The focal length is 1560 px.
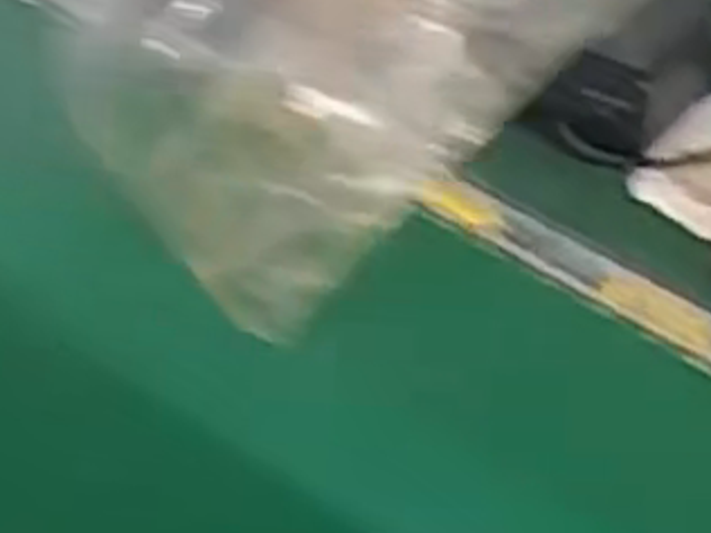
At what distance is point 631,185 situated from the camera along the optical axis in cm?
105.1

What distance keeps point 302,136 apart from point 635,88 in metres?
0.81

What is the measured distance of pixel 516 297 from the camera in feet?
2.91

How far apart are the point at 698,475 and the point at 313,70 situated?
615 mm

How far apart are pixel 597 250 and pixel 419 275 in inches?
6.17

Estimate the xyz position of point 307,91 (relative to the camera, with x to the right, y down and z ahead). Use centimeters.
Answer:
(-0.8, -3.2, 28.2)

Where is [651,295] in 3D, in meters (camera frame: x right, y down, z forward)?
(0.187, 0.019, 0.973)

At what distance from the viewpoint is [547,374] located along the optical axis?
34.63 inches

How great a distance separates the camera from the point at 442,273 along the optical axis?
0.90m

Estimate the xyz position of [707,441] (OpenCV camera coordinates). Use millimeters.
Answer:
(193, 96, 843)

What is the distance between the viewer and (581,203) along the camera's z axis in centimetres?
103.3

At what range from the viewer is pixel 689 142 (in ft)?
3.71

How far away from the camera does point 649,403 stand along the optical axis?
858 mm

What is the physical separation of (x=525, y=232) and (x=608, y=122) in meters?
0.11

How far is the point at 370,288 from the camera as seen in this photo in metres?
0.90

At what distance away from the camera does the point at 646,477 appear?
856mm

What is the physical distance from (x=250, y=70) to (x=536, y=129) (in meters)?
0.80
